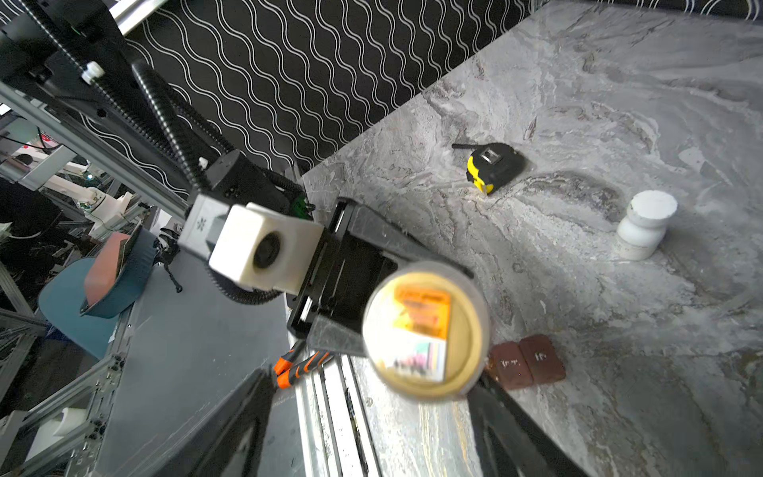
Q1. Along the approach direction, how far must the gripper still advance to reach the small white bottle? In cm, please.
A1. 16.3 cm

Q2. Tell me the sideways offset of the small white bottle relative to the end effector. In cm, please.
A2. right by 26.3 cm

